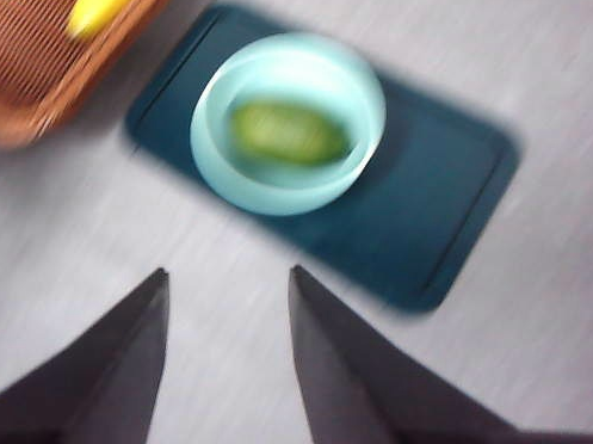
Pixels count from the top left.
(1) Suppose the dark tray located at (401, 234) gets nudged to the left in the picture; would it end up more centred?
Solution: yes
(2) Sweeping your eyes across from the right edge, would the dark tray located at (401, 234) be seen before or after the midpoint?
Solution: before
